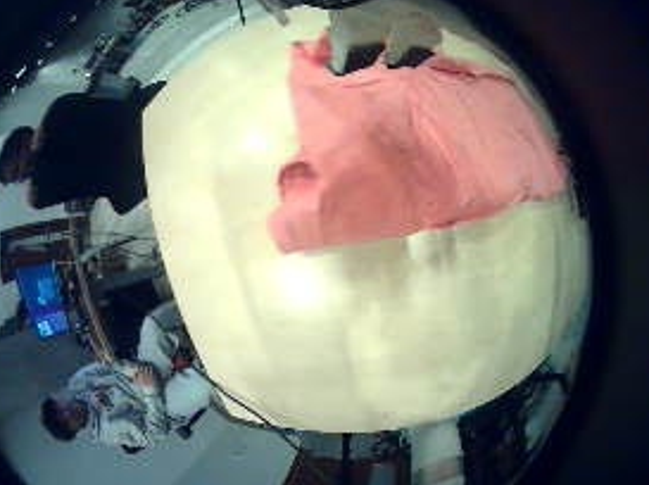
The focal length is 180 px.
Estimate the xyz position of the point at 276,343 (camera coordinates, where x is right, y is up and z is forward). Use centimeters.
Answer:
(-6.0, -14.0, 21.4)

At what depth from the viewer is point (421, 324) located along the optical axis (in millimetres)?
188

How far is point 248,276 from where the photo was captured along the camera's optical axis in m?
0.213

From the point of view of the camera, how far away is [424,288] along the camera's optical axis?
18.6 centimetres

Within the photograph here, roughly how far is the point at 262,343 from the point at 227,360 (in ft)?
0.318

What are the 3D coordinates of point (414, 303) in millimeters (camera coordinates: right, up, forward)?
(103, -63, 188)

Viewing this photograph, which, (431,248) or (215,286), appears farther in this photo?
(215,286)

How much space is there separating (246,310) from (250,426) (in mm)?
1991

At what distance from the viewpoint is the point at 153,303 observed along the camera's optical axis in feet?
3.654

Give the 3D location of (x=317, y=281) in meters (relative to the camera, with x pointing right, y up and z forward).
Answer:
(-0.007, -0.044, 0.201)

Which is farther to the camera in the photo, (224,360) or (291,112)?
(224,360)

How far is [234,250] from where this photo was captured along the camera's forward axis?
0.214 metres

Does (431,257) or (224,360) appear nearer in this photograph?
(431,257)

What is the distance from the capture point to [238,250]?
0.698 feet

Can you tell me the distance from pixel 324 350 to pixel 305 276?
0.102 m

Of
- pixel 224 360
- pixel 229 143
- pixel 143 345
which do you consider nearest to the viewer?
pixel 229 143

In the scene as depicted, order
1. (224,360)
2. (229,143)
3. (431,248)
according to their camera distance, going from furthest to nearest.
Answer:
(224,360), (229,143), (431,248)

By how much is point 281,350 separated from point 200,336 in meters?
0.164

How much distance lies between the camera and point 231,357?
0.751ft

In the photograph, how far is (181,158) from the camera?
21.7 cm

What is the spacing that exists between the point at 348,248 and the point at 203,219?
0.664 ft

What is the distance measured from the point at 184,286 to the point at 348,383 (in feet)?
1.006

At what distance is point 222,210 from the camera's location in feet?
0.697
